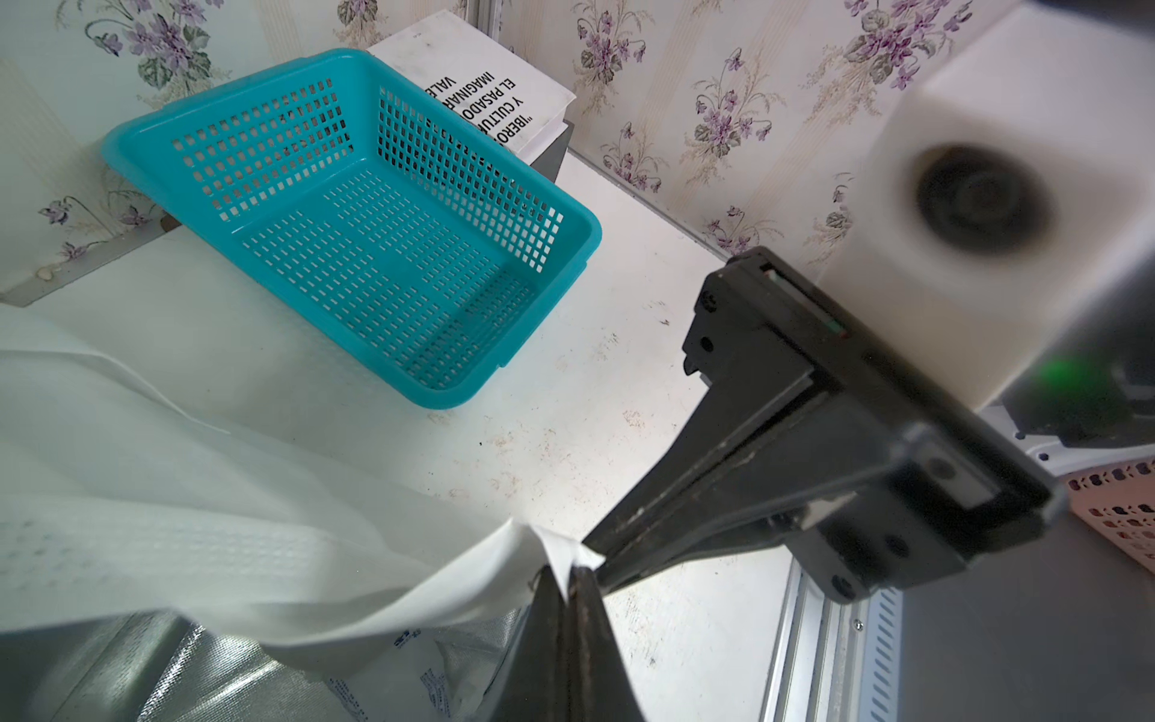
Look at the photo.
Width across the turquoise basket @ x=358, y=199, please. No need to be exact.

My estimate is 36 cm.

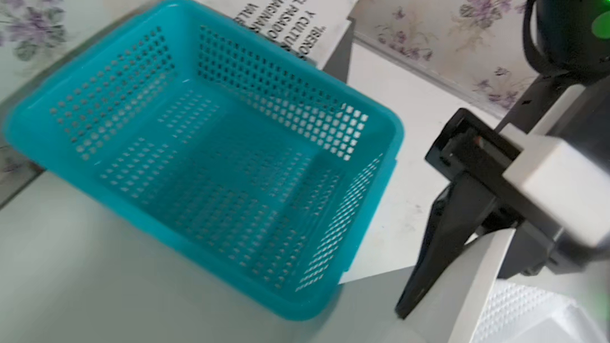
Width across the teal basket @ x=237, y=153, please. No need to be exact.

My estimate is 35 cm.

